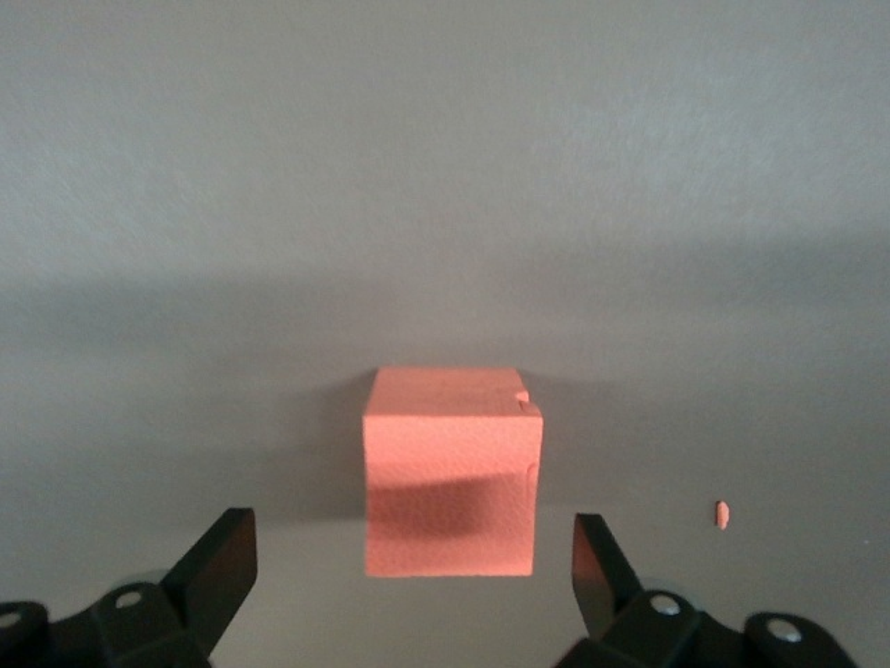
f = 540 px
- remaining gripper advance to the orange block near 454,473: 0.5 inches
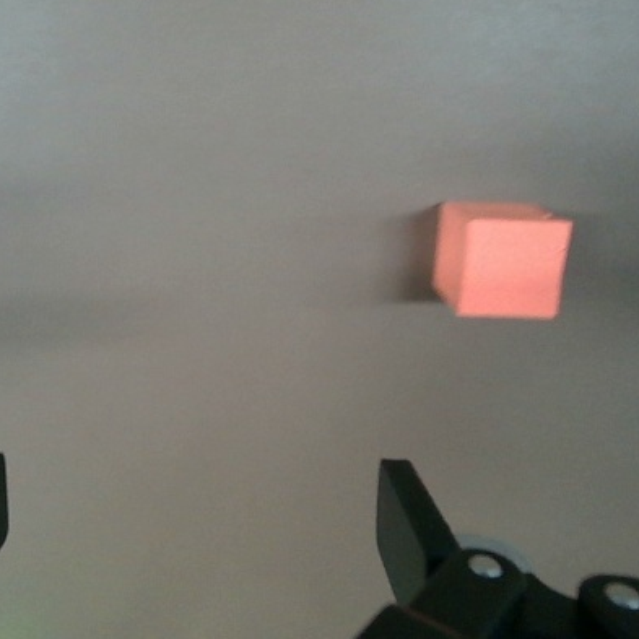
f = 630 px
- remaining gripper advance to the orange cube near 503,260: 8.2 inches
